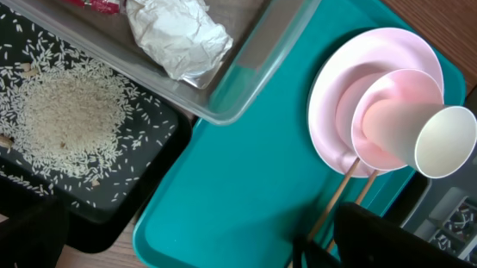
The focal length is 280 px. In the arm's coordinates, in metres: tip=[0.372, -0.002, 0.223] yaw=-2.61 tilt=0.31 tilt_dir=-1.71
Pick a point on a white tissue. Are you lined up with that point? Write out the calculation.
White tissue: pixel (187, 42)
Where the gripper would land: (162, 101)
Gap right in the image ~ 0.021 m
Gap up in the image ~ 0.062 m
Image right, in the arm's axes = (cos(yaw), sin(yaw)) = (cos(-2.61), sin(-2.61)) = (-0.862, -0.507)
Image up, in the arm's axes = (-sin(yaw), cos(yaw)) = (0.507, -0.862)
Move = gap right * image right + gap up * image up = 0.021 * (-0.862, -0.507) + 0.062 * (0.507, -0.862) = (0.013, -0.064) m
New position = tip + move = (0.372, -0.002) + (0.013, -0.064) = (0.385, -0.066) m
Length of the move = sqrt(0.013**2 + (-0.064)**2) = 0.065 m
Lined up (within 0.02 m)? 0.065 >= 0.02, so no
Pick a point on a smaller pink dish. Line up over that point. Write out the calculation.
Smaller pink dish: pixel (406, 85)
Where the gripper would land: (162, 101)
Gap right in the image ~ 0.288 m
Gap up in the image ~ 0.016 m
Image right, in the arm's axes = (cos(yaw), sin(yaw)) = (cos(-2.61), sin(-2.61)) = (-0.862, -0.507)
Image up, in the arm's axes = (-sin(yaw), cos(yaw)) = (0.507, -0.862)
Move = gap right * image right + gap up * image up = 0.288 * (-0.862, -0.507) + 0.016 * (0.507, -0.862) = (-0.240, -0.160) m
New position = tip + move = (0.372, -0.002) + (-0.240, -0.160) = (0.132, -0.162) m
Length of the move = sqrt((-0.240)**2 + (-0.160)**2) = 0.288 m
Lined up to begin with (within 0.02 m)? 0.288 >= 0.02, so no
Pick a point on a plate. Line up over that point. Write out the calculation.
Plate: pixel (384, 49)
Where the gripper would land: (162, 101)
Gap right in the image ~ 0.261 m
Gap up in the image ~ 0.059 m
Image right, in the arm's axes = (cos(yaw), sin(yaw)) = (cos(-2.61), sin(-2.61)) = (-0.862, -0.507)
Image up, in the arm's axes = (-sin(yaw), cos(yaw)) = (0.507, -0.862)
Move = gap right * image right + gap up * image up = 0.261 * (-0.862, -0.507) + 0.059 * (0.507, -0.862) = (-0.195, -0.183) m
New position = tip + move = (0.372, -0.002) + (-0.195, -0.183) = (0.177, -0.185) m
Length of the move = sqrt((-0.195)**2 + (-0.183)**2) = 0.267 m
Lined up to begin with (within 0.02 m)? 0.267 >= 0.02, so no
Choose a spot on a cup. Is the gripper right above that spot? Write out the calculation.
Cup: pixel (424, 131)
Where the gripper would land: (162, 101)
Gap right in the image ~ 0.246 m
Gap up in the image ~ -0.019 m
Image right, in the arm's axes = (cos(yaw), sin(yaw)) = (cos(-2.61), sin(-2.61)) = (-0.862, -0.507)
Image up, in the arm's axes = (-sin(yaw), cos(yaw)) = (0.507, -0.862)
Move = gap right * image right + gap up * image up = 0.246 * (-0.862, -0.507) + (-0.019) * (0.507, -0.862) = (-0.222, -0.108) m
New position = tip + move = (0.372, -0.002) + (-0.222, -0.108) = (0.150, -0.110) m
Length of the move = sqrt((-0.222)**2 + (-0.108)**2) = 0.247 m
Lined up (within 0.02 m)? 0.247 >= 0.02, so no
